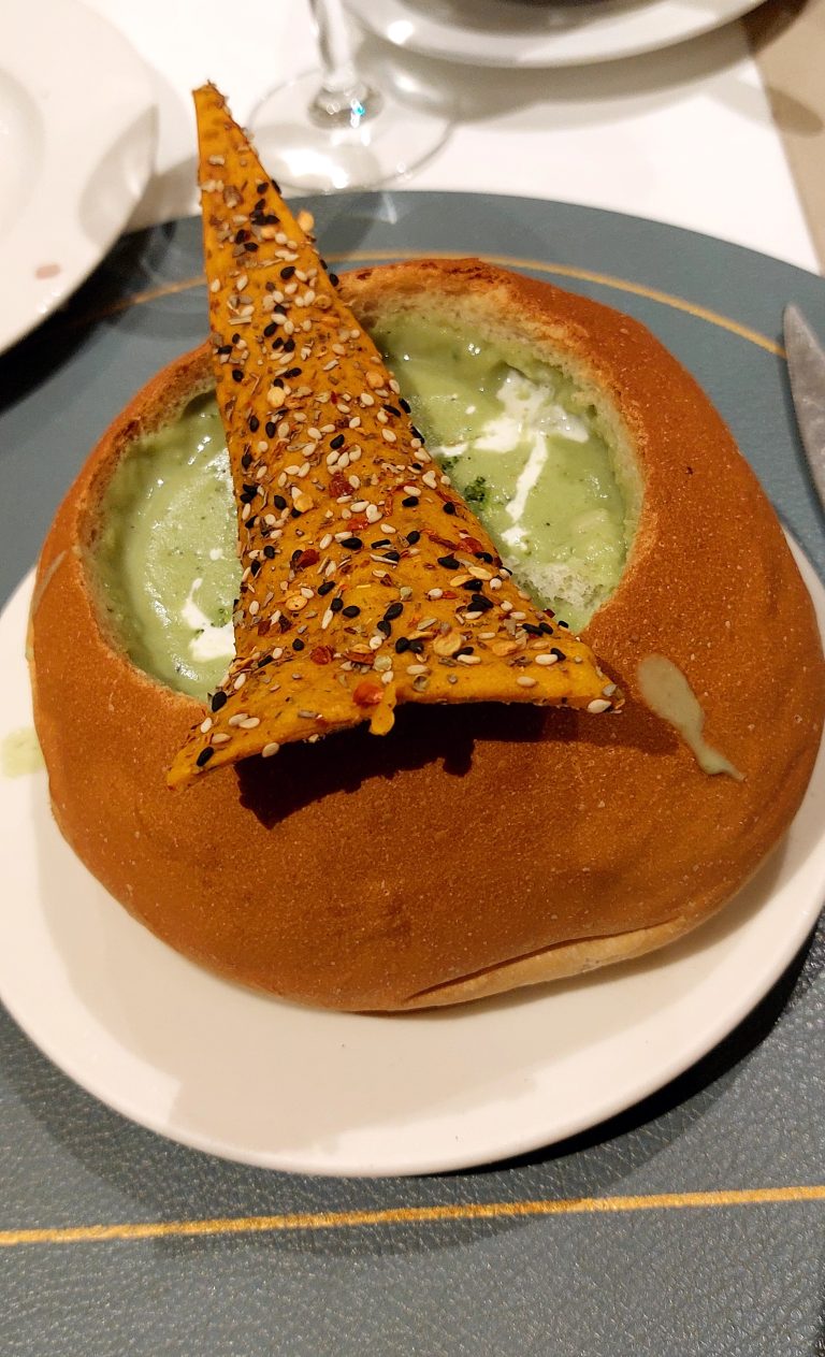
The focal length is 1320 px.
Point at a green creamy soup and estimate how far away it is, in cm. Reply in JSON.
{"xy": [462, 428], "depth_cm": 32.4}
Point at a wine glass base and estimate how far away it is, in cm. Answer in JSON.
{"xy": [342, 144], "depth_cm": 49.8}
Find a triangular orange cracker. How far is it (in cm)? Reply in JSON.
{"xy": [342, 509], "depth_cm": 27.1}
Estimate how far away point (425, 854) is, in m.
0.258
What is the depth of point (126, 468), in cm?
31.7
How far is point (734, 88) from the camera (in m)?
0.473
